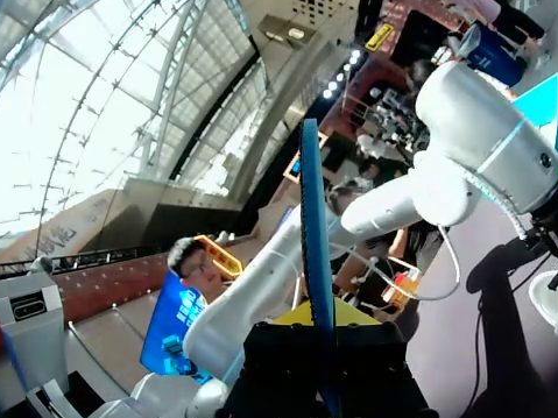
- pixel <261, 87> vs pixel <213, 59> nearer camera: pixel <213, 59>
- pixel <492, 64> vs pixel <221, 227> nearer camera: pixel <492, 64>
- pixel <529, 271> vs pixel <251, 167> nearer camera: pixel <529, 271>
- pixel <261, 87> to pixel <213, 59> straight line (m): 1.91
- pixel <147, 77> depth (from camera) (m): 3.61
